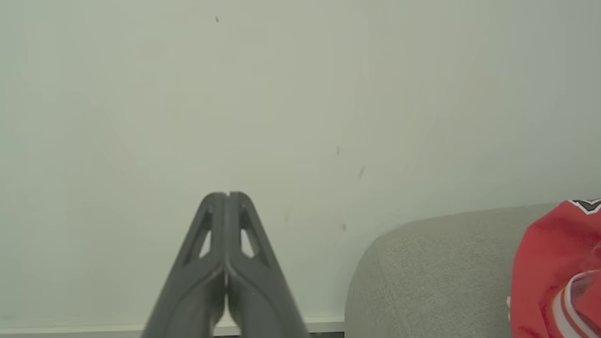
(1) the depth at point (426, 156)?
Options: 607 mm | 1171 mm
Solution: 607 mm
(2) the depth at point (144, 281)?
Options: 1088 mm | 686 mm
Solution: 686 mm
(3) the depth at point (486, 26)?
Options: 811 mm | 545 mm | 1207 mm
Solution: 545 mm
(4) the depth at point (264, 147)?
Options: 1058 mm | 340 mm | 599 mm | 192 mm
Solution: 599 mm
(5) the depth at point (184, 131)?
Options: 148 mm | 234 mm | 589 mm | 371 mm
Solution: 589 mm
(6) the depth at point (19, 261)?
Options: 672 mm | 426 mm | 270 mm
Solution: 672 mm
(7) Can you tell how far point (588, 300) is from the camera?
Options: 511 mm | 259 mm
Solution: 259 mm
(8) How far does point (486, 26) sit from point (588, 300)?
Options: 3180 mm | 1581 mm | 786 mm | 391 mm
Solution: 391 mm
